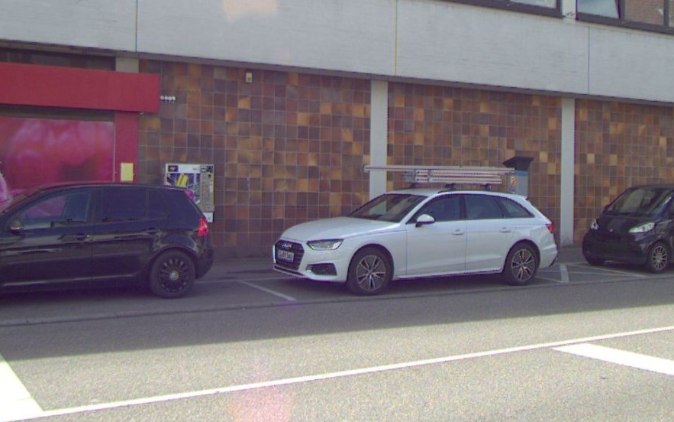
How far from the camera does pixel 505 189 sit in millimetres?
14854

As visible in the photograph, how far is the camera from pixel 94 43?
12.4 metres

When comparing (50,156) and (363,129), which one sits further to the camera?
(363,129)

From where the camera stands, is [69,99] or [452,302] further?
[69,99]

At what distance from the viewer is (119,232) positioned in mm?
9366

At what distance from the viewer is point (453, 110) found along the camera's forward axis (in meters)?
16.5

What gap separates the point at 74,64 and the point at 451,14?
776cm

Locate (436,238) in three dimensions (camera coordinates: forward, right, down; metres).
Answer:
(11.11, 1.44, 0.37)

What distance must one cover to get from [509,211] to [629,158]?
342 inches

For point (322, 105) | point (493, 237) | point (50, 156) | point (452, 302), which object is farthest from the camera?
point (322, 105)

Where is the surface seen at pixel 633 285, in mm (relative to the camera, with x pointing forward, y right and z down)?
(11726, 4431, 1060)

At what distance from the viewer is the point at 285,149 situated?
14591mm

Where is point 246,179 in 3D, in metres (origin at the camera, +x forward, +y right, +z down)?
(14.27, -1.74, -0.59)

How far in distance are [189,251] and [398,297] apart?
288 cm

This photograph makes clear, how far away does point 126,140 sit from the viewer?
13.0 metres

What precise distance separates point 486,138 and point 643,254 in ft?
14.4

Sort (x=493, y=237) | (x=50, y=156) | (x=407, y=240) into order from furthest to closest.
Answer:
(x=50, y=156), (x=493, y=237), (x=407, y=240)

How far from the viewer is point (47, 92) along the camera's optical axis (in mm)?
12080

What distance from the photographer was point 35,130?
40.6 feet

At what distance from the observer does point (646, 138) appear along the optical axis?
64.3ft

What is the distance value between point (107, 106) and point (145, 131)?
785mm

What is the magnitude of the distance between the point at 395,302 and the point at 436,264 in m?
1.78

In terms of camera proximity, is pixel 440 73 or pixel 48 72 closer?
pixel 48 72
